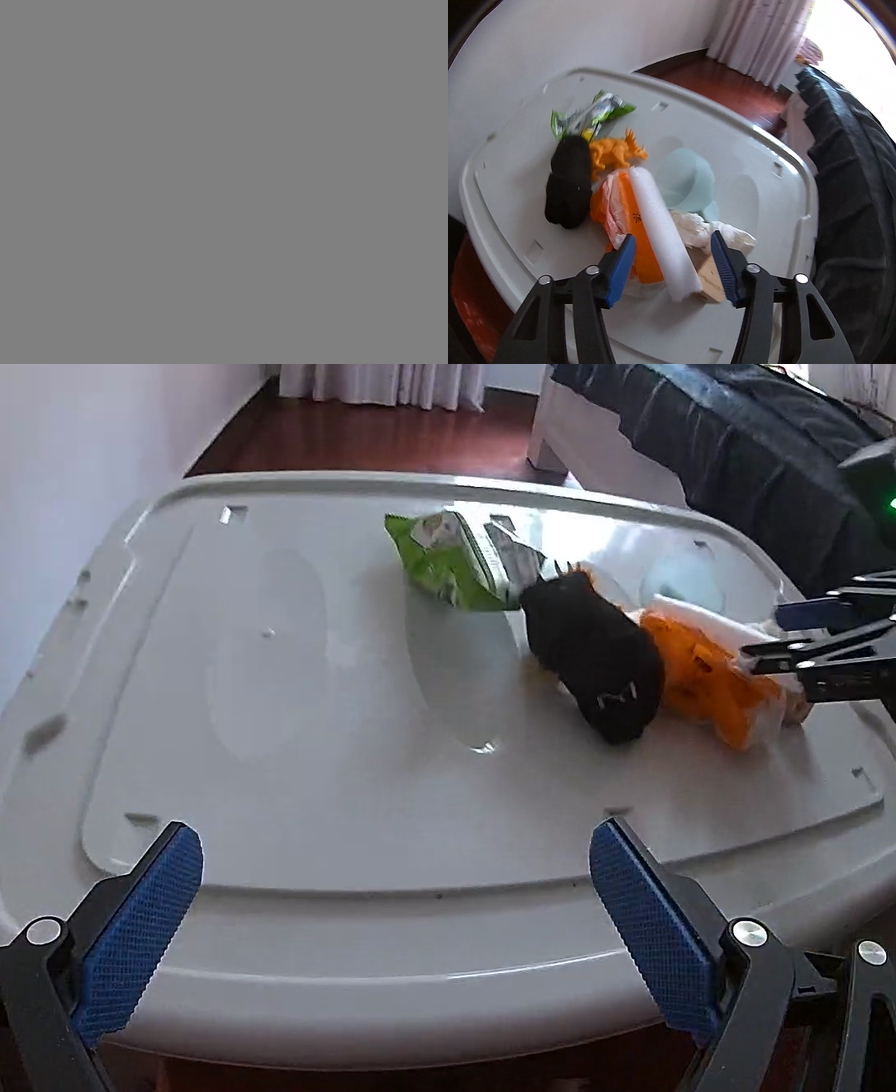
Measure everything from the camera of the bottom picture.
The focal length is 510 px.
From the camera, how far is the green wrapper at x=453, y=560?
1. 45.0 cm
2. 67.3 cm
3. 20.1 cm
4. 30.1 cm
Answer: 4
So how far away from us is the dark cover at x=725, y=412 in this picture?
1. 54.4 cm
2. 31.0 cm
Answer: 1
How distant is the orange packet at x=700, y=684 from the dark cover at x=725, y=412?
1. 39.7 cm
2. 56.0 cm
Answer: 2
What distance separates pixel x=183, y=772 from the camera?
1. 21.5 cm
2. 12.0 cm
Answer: 1
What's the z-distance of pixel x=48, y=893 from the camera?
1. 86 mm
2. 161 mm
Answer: 2
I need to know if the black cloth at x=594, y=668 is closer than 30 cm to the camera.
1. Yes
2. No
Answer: 1
